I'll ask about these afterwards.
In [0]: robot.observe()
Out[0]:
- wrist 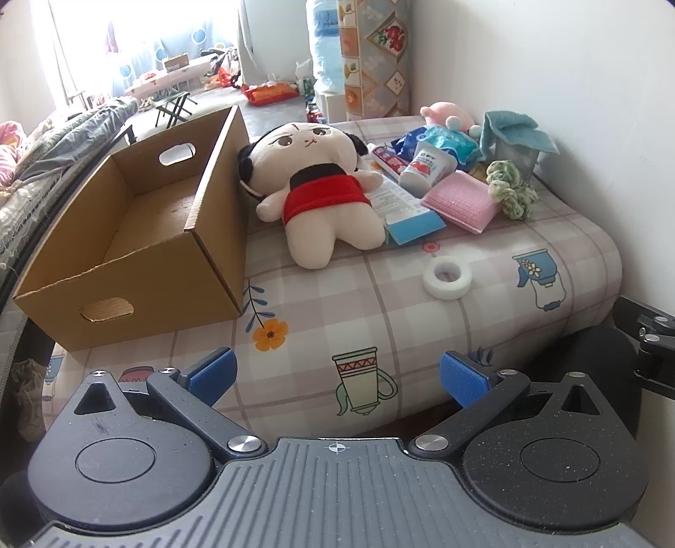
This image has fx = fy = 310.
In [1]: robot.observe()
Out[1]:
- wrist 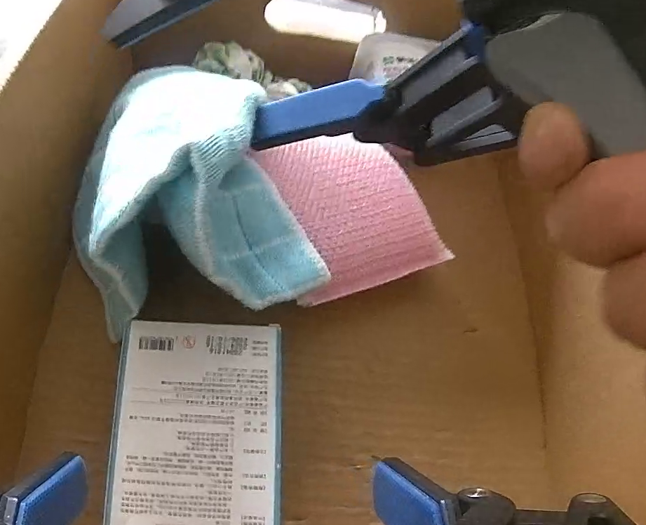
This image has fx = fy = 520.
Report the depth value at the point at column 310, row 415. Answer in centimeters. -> 23.0
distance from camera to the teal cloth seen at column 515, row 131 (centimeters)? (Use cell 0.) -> 36.9
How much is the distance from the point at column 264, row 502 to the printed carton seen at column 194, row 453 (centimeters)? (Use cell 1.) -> 3.2
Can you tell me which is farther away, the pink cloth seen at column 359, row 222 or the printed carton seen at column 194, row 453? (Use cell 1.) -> pink cloth
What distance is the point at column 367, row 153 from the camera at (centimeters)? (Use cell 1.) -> 28.7
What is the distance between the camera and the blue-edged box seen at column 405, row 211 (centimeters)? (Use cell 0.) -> 35.5
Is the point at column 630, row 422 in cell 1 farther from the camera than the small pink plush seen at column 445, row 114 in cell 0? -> no
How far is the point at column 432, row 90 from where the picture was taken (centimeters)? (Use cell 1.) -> 15.9
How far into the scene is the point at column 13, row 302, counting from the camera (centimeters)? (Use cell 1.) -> 19.0
